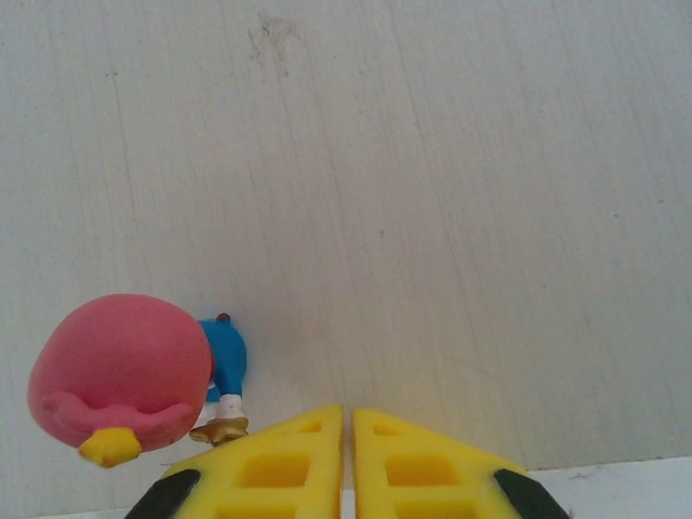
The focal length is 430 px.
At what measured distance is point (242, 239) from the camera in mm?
105

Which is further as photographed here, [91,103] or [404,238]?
[91,103]

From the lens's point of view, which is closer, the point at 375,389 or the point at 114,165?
the point at 375,389

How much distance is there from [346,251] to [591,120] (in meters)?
0.06

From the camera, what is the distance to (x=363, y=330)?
9.6 centimetres

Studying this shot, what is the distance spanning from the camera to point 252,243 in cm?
10.4

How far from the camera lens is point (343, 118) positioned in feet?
0.32

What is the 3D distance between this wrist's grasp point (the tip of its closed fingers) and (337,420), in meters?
0.01

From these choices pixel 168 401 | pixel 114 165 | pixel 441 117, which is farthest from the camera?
pixel 114 165

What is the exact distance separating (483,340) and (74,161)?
0.12 m

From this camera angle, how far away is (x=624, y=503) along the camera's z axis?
0.14 metres

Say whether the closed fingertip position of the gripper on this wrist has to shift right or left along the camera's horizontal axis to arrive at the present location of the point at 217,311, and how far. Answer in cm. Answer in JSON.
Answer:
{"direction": "left", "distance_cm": 3.3}

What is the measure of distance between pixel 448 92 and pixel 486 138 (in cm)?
1.3

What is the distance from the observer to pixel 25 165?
12.9cm

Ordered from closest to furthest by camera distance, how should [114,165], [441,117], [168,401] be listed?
[168,401], [441,117], [114,165]

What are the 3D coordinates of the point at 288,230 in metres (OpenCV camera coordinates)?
(-0.014, -0.008, 0.102)

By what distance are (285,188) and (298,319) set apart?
0.103 ft

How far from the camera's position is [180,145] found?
112 millimetres

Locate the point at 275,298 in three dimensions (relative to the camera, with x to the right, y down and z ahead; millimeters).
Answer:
(-17, 9, 102)

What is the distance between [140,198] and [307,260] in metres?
0.05

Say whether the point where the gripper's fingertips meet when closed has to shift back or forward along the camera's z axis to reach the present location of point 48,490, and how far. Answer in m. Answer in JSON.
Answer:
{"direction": "forward", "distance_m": 0.029}

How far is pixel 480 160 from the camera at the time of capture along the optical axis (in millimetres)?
89

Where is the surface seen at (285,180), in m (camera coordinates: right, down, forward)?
(-0.014, -0.020, 0.102)

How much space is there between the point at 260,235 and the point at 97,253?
51 mm

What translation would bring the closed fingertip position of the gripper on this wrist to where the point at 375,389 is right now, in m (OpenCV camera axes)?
(0.006, -0.008, 0.002)

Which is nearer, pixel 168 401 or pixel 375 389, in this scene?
pixel 168 401

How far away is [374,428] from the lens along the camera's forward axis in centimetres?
7.8
